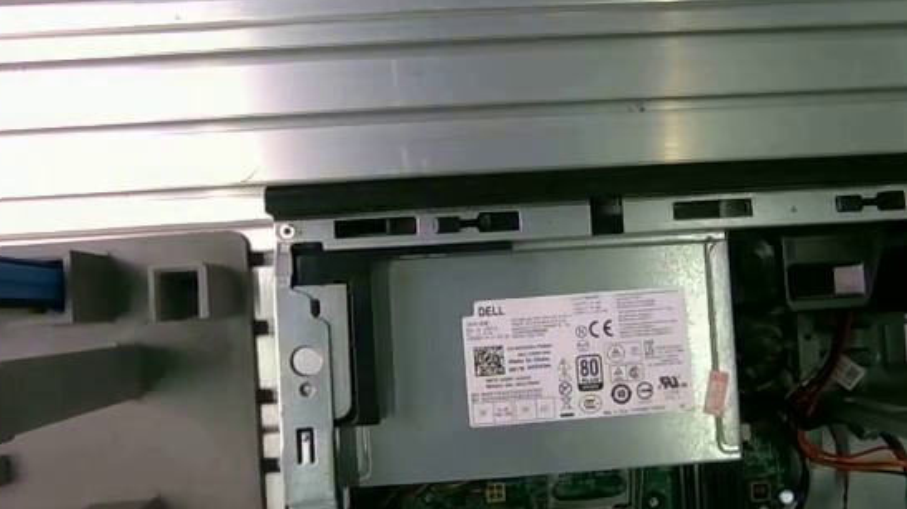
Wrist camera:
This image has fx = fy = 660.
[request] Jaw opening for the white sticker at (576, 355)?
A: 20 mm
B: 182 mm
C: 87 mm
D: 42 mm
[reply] D
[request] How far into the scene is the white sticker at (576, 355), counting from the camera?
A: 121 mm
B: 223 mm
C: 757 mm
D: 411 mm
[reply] B
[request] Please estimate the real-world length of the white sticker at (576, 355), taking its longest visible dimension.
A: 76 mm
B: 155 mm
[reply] A
